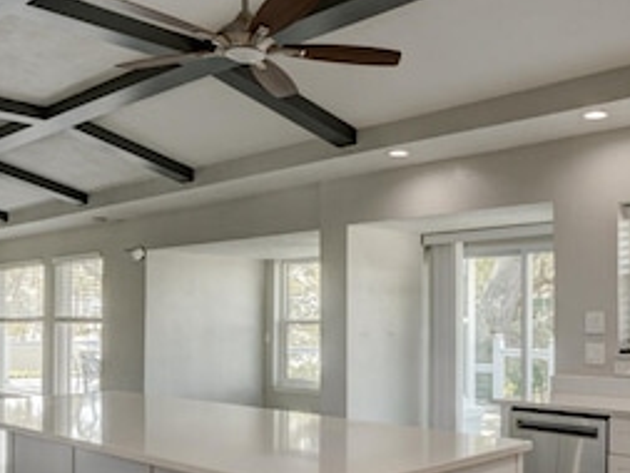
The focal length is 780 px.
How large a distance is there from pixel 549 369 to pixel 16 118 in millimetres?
4220

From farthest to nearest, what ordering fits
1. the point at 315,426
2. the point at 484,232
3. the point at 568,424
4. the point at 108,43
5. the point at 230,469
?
1. the point at 484,232
2. the point at 108,43
3. the point at 568,424
4. the point at 315,426
5. the point at 230,469

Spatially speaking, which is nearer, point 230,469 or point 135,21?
point 230,469

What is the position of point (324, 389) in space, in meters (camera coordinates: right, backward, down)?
(0.10, -6.07, 1.20)

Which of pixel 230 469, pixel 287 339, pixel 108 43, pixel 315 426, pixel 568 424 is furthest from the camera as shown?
pixel 287 339

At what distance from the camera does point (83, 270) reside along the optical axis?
977 cm

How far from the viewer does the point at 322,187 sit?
20.5ft

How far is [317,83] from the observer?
479cm

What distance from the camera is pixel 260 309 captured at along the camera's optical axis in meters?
9.16

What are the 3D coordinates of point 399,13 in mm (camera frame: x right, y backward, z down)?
(430, -3850, -1071)

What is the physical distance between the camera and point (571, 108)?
3.98m

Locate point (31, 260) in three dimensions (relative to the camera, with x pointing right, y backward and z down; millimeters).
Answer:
(-3481, -10543, 337)

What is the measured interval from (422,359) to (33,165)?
4075 mm

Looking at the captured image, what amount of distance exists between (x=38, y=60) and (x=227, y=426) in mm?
2909

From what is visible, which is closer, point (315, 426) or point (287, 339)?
point (315, 426)

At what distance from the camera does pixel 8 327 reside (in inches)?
447

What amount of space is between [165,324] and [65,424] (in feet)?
15.9

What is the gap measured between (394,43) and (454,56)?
316 mm

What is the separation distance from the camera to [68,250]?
981cm

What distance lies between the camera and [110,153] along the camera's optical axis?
22.7 ft

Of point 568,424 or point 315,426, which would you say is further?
point 568,424

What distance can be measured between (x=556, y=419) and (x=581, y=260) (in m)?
1.03

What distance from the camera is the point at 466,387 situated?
6.07m
